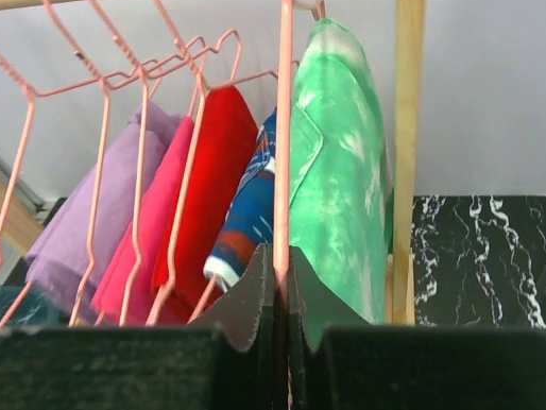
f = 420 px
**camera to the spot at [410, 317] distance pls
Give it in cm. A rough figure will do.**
Somewhere near 60 cm.

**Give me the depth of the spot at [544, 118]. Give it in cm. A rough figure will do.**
Close to 64 cm.

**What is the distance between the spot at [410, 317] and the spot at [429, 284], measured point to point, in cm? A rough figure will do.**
approx 11 cm

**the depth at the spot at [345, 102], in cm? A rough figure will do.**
Approximately 26 cm.

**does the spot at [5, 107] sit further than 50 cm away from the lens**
Yep.

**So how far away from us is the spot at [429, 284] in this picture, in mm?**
The camera is 692 mm from the spot at [429, 284].

